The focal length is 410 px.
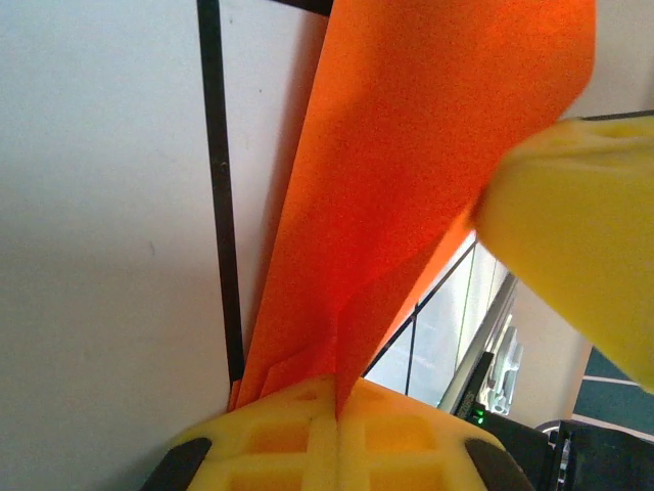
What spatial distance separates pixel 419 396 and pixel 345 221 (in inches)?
6.14

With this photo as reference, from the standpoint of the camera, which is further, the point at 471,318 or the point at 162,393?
the point at 471,318

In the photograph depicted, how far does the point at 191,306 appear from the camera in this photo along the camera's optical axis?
6.3 centimetres

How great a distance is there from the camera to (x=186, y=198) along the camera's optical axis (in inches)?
2.26

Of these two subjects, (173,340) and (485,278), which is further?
(485,278)

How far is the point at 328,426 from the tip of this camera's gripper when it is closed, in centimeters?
2.6

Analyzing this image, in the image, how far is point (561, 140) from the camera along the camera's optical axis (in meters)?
0.07

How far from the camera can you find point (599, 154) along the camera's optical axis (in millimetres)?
65

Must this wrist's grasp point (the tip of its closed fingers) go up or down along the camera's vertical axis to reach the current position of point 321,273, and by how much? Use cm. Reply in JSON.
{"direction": "up", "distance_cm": 2.9}

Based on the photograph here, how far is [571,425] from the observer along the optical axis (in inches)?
12.12

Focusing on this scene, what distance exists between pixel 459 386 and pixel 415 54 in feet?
0.97

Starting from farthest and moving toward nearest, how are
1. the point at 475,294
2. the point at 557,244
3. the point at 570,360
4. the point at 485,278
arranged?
the point at 570,360 > the point at 485,278 > the point at 475,294 > the point at 557,244

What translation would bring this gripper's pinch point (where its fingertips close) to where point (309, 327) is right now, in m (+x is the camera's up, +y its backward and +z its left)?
(0.017, 0.009, 0.005)

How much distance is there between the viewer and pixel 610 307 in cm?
5.8

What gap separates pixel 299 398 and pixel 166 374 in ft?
0.09

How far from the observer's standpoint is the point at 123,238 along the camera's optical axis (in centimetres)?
5.0

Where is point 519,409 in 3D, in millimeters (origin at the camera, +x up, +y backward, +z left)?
(-262, -650, -315)

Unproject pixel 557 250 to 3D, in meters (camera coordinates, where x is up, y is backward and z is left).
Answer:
(0.000, -0.061, -0.035)

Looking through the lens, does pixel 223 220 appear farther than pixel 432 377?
No

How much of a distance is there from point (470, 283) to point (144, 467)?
23.6 centimetres

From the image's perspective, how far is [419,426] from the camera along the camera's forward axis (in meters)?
0.07

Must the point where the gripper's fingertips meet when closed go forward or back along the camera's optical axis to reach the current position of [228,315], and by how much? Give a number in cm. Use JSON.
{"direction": "back", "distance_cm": 2.3}

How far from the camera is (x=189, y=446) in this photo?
6.2 centimetres

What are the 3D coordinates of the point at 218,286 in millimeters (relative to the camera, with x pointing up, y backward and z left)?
(-6, -67, 18)

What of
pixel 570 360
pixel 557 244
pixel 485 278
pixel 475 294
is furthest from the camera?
pixel 570 360

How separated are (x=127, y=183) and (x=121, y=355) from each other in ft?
0.07

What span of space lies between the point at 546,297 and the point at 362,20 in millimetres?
56
